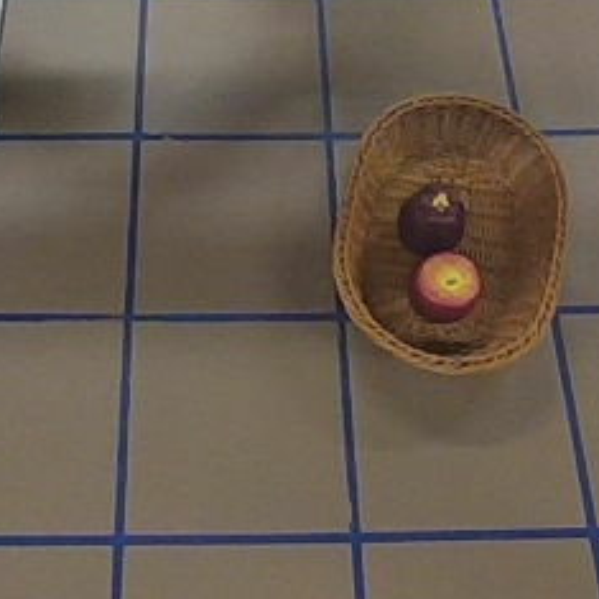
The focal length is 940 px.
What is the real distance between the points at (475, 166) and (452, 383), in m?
0.270
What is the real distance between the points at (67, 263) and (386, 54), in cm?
50.0
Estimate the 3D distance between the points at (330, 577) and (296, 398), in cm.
18.1
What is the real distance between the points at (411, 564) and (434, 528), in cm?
4.4
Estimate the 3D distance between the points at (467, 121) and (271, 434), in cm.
43.9
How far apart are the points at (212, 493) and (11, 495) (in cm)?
20.8
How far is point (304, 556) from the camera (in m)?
0.935
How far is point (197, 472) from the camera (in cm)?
97.8
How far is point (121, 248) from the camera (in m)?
1.106
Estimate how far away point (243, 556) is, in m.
0.937
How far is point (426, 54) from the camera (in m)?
1.243
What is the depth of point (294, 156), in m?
1.166
